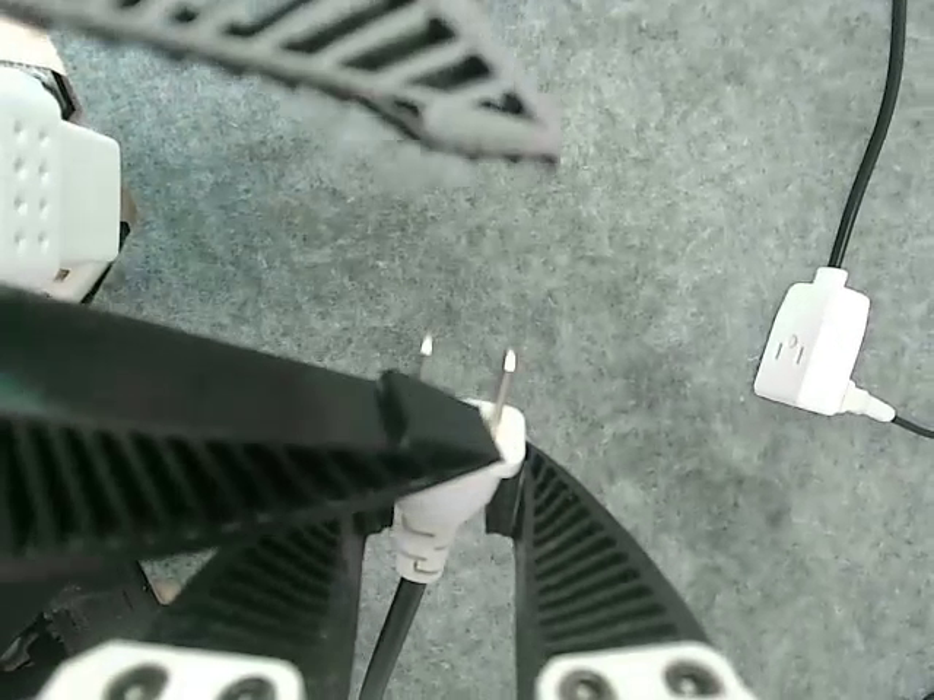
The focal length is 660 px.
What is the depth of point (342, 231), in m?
0.251
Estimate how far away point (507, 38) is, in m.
0.249
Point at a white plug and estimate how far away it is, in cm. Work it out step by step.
Pixel: (819, 328)
Edges: (820, 412), (856, 291)
Size in pixels = √((856 - 820)² + (412 - 291)²) = 126 px
Real size ≈ 4.9 cm
Distance from the camera = focal length · real size / size in pixels = 660 · 4.9 / 126 = 25.7 cm
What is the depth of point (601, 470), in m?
0.277
